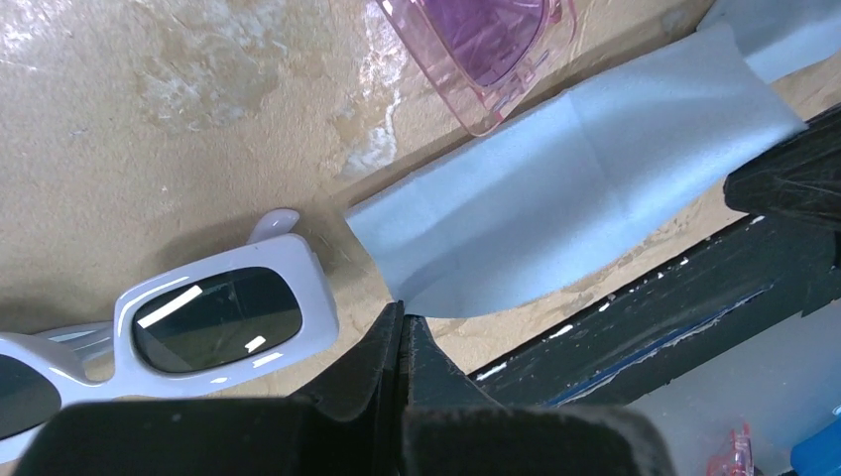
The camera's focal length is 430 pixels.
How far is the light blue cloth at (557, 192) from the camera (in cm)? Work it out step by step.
True size: about 13.1 cm
Opposite edges: (387, 283), (764, 84)
Size in the image = sqrt((764 - 387)^2 + (283 - 84)^2) = 426 px
Depth = focal length * true size / size in the image = 430 * 13.1 / 426 = 13.2 cm
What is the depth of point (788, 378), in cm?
34.5
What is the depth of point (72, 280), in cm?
13.8
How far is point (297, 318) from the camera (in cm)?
14.2
